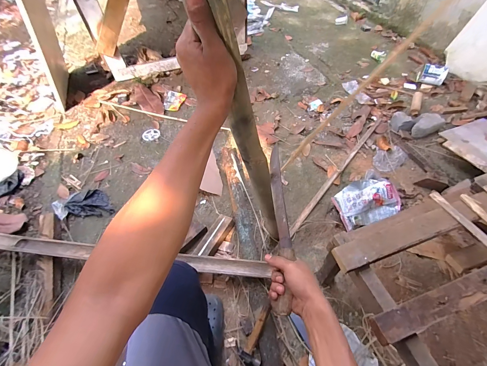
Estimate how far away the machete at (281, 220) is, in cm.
51.7
